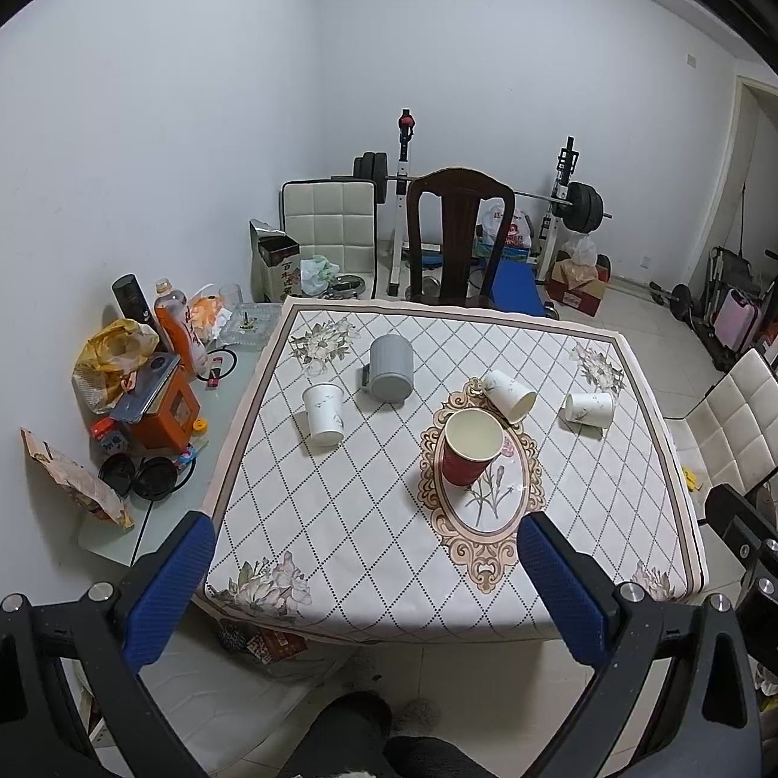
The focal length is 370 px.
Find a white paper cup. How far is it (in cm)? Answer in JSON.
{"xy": [323, 415], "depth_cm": 60.0}
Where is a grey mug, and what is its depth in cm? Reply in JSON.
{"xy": [391, 373], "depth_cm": 63.0}
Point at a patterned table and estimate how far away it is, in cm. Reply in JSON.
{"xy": [373, 538], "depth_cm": 52.1}
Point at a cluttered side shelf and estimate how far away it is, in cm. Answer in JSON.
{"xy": [145, 419], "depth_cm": 53.8}
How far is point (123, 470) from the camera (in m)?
0.578
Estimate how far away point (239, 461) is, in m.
0.610
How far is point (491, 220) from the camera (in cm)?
200.5
